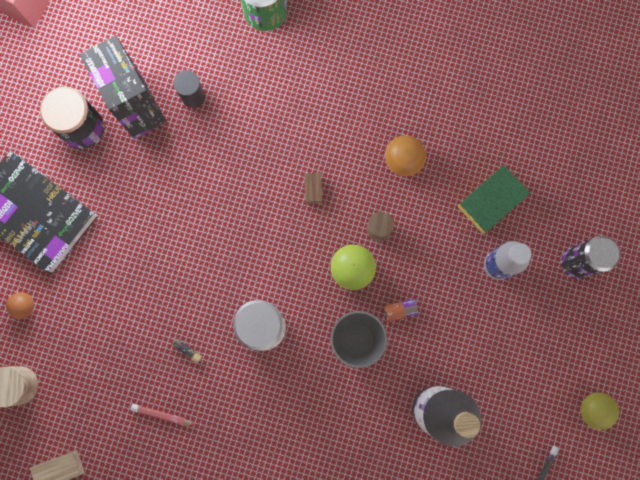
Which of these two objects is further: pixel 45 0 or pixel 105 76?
pixel 45 0

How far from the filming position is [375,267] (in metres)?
1.32

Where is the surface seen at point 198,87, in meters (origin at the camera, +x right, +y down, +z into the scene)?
(-0.194, -0.244, 1.336)

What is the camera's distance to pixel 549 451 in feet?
4.34

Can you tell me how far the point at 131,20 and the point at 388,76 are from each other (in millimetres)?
448

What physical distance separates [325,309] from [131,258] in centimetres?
32.8

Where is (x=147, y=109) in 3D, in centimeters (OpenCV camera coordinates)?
(-26.9, -20.4, 130.6)

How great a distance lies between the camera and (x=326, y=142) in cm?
139.4

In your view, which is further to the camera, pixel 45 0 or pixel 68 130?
pixel 45 0

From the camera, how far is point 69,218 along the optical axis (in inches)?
53.22

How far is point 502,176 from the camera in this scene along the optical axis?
135.9 centimetres

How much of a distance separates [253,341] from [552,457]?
1.664ft

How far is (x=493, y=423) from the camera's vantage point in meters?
1.33

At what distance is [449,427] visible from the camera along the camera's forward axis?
3.596 ft

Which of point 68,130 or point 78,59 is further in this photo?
point 78,59

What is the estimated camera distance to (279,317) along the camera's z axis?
49.06 inches

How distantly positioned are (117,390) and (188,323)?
155mm

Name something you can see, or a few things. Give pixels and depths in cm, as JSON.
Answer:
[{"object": "battery", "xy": [401, 310], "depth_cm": 133.0}, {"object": "block", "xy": [59, 468], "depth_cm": 129.6}]
